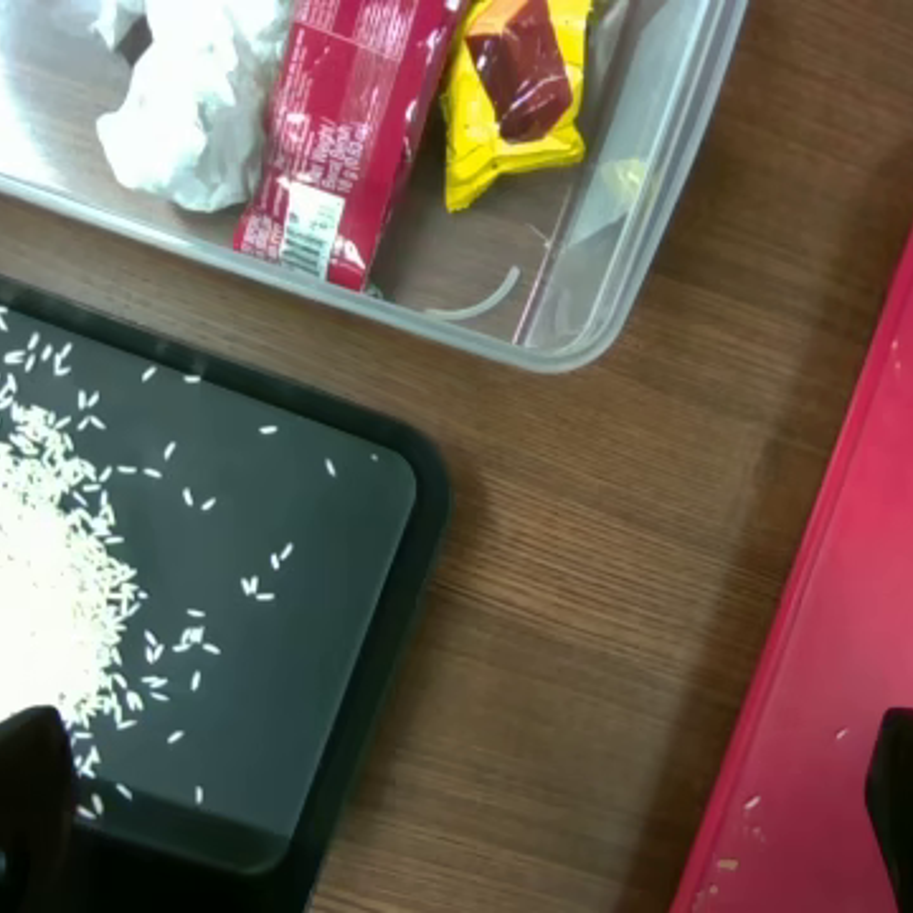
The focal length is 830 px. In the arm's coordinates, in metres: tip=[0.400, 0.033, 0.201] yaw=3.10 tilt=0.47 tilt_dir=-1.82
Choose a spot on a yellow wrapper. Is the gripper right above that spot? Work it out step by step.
Yellow wrapper: at (513, 97)
Going straight down, the gripper lands at: (419, 552)
Gap right in the picture ≈ 0.028 m
Gap up in the picture ≈ 0.150 m
Picture right, in the arm's axes = (cos(yaw), sin(yaw)) = (cos(3.10), sin(3.10)) = (-0.999, 0.042)
Picture up, in the arm's axes = (-sin(yaw), cos(yaw)) = (-0.042, -0.999)
Move = gap right * picture right + gap up * picture up = 0.028 * (-0.999, 0.042) + 0.150 * (-0.042, -0.999) = (-0.034, -0.149) m
Target = tip + move = (0.400, 0.033) + (-0.034, -0.149) = (0.366, -0.116) m
Length of the move = sqrt((-0.034)^2 + (-0.149)^2) = 0.153 m
Lined up (within 0.02 m)? 0.153 >= 0.02, so no
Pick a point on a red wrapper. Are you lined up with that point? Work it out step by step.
Red wrapper: at (366, 49)
Going straight down, the gripper lands at: (419, 552)
Gap right in the picture ≈ -0.019 m
Gap up in the picture ≈ 0.157 m
Picture right, in the arm's axes = (cos(yaw), sin(yaw)) = (cos(3.10), sin(3.10)) = (-0.999, 0.042)
Picture up, in the arm's axes = (-sin(yaw), cos(yaw)) = (-0.042, -0.999)
Move = gap right * picture right + gap up * picture up = -0.019 * (-0.999, 0.042) + 0.157 * (-0.042, -0.999) = (0.012, -0.158) m
Target = tip + move = (0.400, 0.033) + (0.012, -0.158) = (0.412, -0.125) m
Length of the move = sqrt(0.012^2 + (-0.158)^2) = 0.158 m
Lined up (within 0.02 m)? 0.158 >= 0.02, so no
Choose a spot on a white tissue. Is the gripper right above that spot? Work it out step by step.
White tissue: at (181, 138)
Going straight down, the gripper lands at: (419, 552)
Gap right in the picture ≈ -0.072 m
Gap up in the picture ≈ 0.126 m
Picture right, in the arm's axes = (cos(yaw), sin(yaw)) = (cos(3.10), sin(3.10)) = (-0.999, 0.042)
Picture up, in the arm's axes = (-sin(yaw), cos(yaw)) = (-0.042, -0.999)
Move = gap right * picture right + gap up * picture up = -0.072 * (-0.999, 0.042) + 0.126 * (-0.042, -0.999) = (0.067, -0.129) m
Target = tip + move = (0.400, 0.033) + (0.067, -0.129) = (0.467, -0.096) m
Length of the move = sqrt(0.067^2 + (-0.129)^2) = 0.145 m
Lined up (within 0.02 m)? 0.145 >= 0.02, so no
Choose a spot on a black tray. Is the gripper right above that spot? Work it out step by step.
Black tray: at (168, 858)
Going straight down, the gripper lands at: (419, 552)
Gap right in the picture ≈ -0.090 m
Gap up in the picture ≈ -0.110 m
Picture right, in the arm's axes = (cos(yaw), sin(yaw)) = (cos(3.10), sin(3.10)) = (-0.999, 0.042)
Picture up, in the arm's axes = (-sin(yaw), cos(yaw)) = (-0.042, -0.999)
Move = gap right * picture right + gap up * picture up = -0.090 * (-0.999, 0.042) + (-0.110) * (-0.042, -0.999) = (0.095, 0.106) m
Target = tip + move = (0.400, 0.033) + (0.095, 0.106) = (0.495, 0.139) m
Length of the move = sqrt(0.095^2 + 0.106^2) = 0.142 m
Lined up (within 0.02 m)? 0.142 >= 0.02, so no
